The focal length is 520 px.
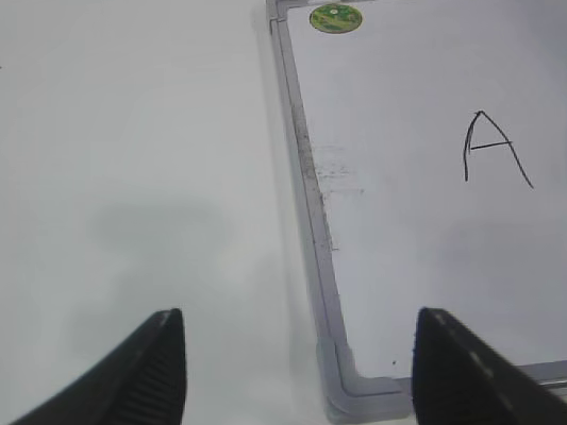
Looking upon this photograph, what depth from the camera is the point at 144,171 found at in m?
0.426

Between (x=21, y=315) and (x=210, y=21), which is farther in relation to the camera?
(x=210, y=21)

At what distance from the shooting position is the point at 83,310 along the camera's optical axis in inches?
13.77

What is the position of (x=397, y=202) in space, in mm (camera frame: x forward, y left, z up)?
(392, -86, 8)

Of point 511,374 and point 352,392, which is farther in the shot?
point 352,392

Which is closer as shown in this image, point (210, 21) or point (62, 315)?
point (62, 315)

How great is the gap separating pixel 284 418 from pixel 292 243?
0.397 feet

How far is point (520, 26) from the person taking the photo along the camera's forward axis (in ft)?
1.726

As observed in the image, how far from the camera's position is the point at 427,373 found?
0.108 m

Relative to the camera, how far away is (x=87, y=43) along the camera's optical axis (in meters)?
0.536

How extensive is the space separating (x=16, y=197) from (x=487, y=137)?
0.379 meters

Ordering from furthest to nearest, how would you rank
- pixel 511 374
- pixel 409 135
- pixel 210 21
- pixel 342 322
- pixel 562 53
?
pixel 210 21 → pixel 562 53 → pixel 409 135 → pixel 342 322 → pixel 511 374

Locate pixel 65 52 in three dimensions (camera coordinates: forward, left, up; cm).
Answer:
(52.6, 21.7, 15.9)

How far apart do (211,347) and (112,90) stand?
27.7 cm

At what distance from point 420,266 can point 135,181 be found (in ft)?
0.752

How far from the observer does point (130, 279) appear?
36.4 cm

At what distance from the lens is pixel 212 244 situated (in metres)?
0.380

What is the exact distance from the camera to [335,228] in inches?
14.93

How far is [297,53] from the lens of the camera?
0.509 metres

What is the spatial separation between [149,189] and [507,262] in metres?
0.270

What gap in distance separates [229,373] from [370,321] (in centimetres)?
9.4

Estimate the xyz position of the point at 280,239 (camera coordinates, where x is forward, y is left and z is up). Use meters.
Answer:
(0.381, 0.002, -0.020)

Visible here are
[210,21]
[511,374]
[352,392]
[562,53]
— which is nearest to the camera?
[511,374]
